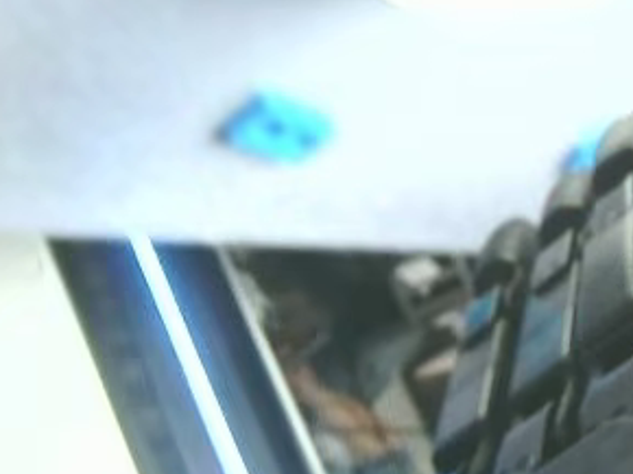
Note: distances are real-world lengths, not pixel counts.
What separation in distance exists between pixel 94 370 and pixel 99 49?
35.1cm

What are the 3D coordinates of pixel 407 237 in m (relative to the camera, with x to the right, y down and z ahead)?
(0.059, -0.001, 0.486)

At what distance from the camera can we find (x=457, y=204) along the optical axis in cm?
46.8

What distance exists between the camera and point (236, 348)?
2.077ft

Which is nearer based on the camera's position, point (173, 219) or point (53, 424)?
point (173, 219)

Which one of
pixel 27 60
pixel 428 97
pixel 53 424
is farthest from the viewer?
pixel 53 424

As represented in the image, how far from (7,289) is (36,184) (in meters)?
0.302

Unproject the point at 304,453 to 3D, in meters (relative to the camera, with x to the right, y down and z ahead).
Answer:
(-0.013, 0.180, 0.605)

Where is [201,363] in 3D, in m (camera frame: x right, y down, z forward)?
(-0.089, 0.102, 0.604)

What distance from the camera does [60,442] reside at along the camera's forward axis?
1.746ft

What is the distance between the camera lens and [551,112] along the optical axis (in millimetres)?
402

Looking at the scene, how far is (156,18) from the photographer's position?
257mm

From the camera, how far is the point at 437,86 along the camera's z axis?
1.129ft

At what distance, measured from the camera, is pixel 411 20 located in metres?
0.299

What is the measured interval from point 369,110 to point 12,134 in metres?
0.138

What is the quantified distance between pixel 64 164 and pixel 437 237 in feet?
0.874

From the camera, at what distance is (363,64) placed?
1.025 feet

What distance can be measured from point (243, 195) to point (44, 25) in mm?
135

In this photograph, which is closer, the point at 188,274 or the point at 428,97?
the point at 428,97

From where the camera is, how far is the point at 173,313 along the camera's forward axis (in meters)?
0.619

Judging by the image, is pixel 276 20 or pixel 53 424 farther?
pixel 53 424

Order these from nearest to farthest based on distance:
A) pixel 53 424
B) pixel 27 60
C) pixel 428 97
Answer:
pixel 27 60, pixel 428 97, pixel 53 424

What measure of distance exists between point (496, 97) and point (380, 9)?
105 millimetres
